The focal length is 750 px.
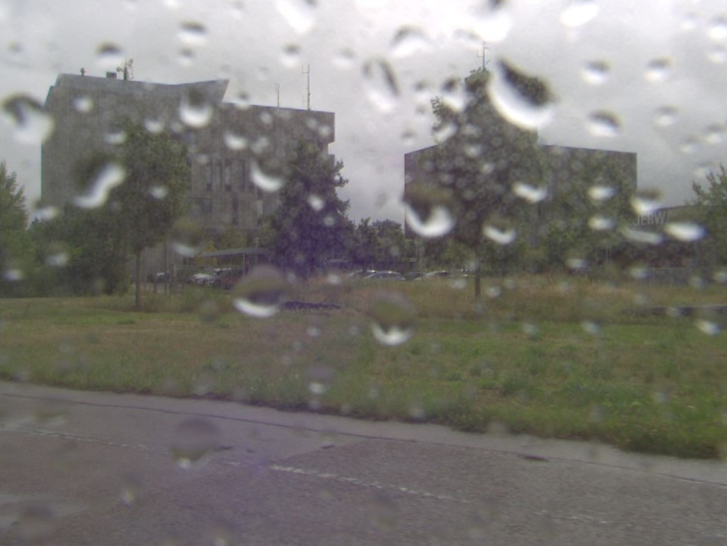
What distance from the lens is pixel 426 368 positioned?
10.7 metres

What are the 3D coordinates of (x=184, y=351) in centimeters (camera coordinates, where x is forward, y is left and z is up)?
(1216, 294, -123)

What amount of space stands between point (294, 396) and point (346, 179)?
3636 cm

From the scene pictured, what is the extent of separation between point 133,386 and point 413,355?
196 inches

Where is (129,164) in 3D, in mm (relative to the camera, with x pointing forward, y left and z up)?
(26888, 8559, 3804)

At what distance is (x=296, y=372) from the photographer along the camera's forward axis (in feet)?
30.7

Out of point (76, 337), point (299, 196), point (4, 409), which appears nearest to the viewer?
point (4, 409)

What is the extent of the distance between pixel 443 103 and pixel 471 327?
7122mm

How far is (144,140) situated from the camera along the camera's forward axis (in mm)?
27032

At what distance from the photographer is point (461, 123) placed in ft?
72.6

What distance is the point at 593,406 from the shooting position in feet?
23.9

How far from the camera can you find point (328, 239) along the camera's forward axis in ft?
140

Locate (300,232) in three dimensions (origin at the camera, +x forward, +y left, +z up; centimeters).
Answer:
(4257, 363, 221)

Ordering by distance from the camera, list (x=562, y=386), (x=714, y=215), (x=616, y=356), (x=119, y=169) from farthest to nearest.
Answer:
1. (x=714, y=215)
2. (x=119, y=169)
3. (x=616, y=356)
4. (x=562, y=386)

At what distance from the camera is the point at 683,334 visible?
15124 mm

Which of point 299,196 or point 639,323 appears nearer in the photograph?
point 639,323

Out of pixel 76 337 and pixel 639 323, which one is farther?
pixel 639 323

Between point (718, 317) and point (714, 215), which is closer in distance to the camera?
point (718, 317)

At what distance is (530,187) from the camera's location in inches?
864

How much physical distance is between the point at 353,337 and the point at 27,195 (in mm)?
43168

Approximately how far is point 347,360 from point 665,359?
4770mm

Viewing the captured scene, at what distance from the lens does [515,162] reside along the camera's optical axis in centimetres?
2157

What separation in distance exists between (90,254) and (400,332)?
38042 mm
